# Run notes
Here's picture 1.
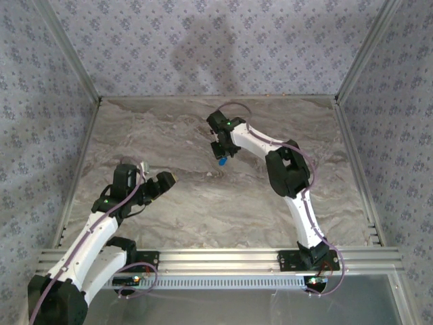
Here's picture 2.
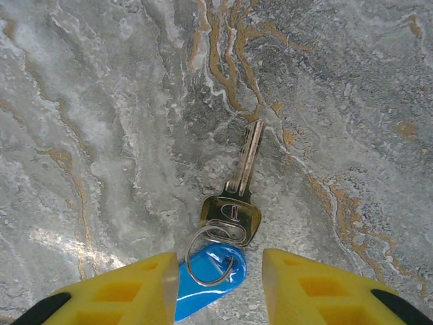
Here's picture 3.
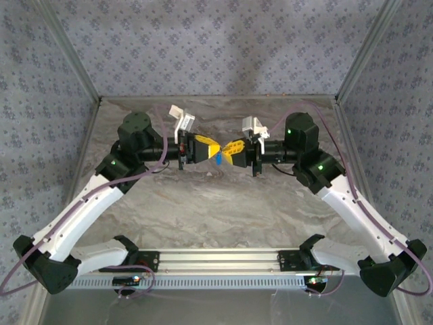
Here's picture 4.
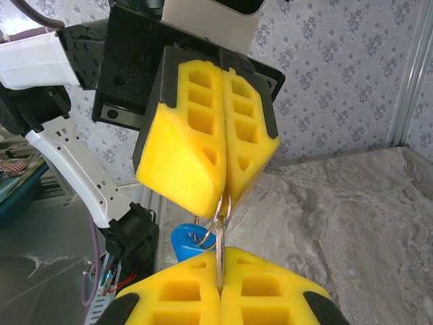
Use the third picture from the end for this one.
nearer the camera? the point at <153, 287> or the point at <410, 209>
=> The point at <153, 287>
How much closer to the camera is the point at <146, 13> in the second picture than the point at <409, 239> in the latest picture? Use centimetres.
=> 42.5 cm
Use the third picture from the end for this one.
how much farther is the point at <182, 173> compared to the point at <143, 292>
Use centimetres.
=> 4.3 cm
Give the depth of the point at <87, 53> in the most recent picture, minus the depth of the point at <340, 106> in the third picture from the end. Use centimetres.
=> 12.5 cm
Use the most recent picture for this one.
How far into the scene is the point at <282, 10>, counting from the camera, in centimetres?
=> 61.5 cm
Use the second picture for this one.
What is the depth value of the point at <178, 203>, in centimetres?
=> 11.0 cm
